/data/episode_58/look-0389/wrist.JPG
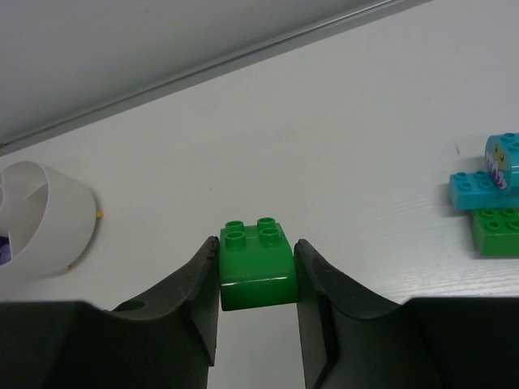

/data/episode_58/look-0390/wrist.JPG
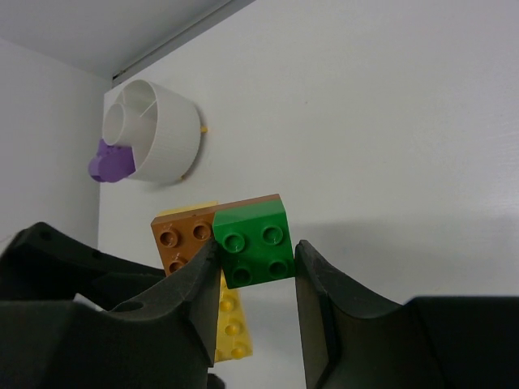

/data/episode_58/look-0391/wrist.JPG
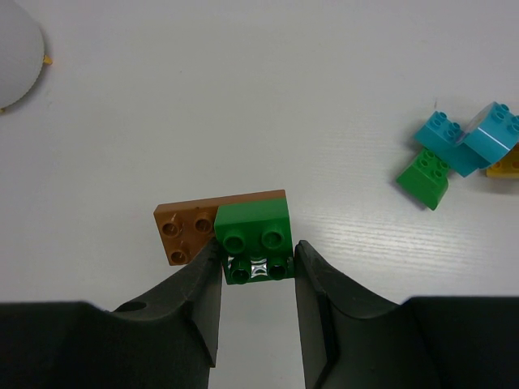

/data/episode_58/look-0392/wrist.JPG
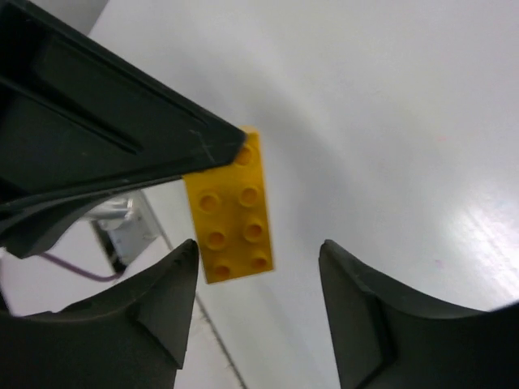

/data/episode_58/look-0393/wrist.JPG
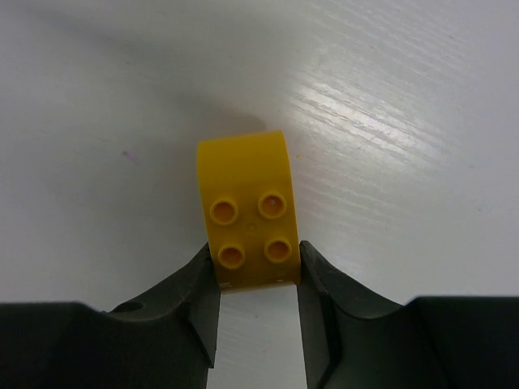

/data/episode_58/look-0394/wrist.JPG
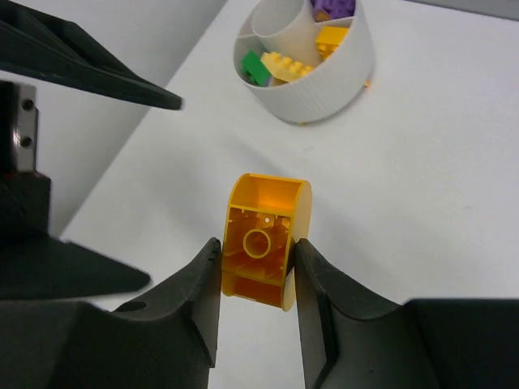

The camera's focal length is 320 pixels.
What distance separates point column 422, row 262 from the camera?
28.6 centimetres
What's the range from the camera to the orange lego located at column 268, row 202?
15.7 centimetres
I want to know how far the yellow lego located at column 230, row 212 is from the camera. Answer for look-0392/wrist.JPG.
12.9 centimetres
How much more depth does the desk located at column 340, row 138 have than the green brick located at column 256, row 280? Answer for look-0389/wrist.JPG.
26.2 centimetres
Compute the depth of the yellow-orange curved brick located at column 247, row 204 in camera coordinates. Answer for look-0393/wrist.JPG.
11.0 centimetres
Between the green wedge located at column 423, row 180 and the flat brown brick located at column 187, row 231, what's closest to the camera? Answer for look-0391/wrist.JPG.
the flat brown brick
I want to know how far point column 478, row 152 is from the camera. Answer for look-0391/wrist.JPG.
26.8 centimetres
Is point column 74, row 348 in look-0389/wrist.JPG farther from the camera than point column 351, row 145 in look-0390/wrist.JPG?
nope
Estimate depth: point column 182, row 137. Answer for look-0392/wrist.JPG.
11.1 centimetres
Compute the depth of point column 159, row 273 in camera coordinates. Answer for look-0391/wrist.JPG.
35.1 centimetres
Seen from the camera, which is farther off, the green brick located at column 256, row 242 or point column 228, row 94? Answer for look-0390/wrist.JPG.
point column 228, row 94
